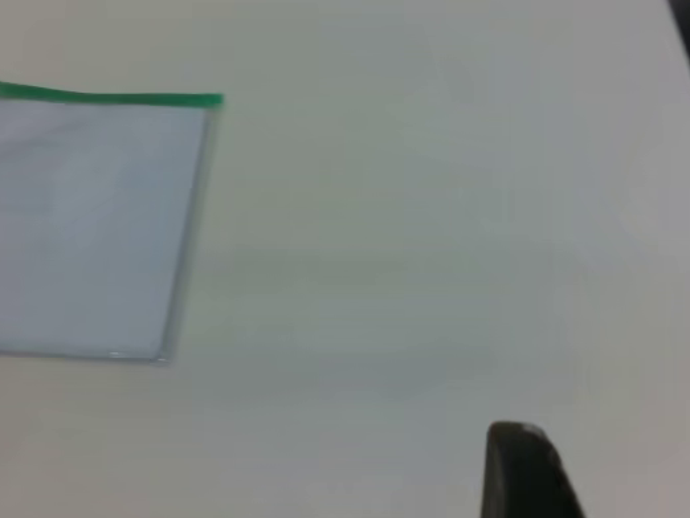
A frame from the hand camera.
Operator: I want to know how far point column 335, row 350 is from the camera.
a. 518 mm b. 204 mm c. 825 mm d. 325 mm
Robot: a
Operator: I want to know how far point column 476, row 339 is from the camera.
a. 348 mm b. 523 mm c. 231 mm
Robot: b
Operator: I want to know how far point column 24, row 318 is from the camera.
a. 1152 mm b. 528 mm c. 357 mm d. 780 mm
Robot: b
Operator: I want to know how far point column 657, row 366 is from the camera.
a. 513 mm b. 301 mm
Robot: a
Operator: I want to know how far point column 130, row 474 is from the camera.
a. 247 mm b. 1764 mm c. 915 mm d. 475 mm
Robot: d
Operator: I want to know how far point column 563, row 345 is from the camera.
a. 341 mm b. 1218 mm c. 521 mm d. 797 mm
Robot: c
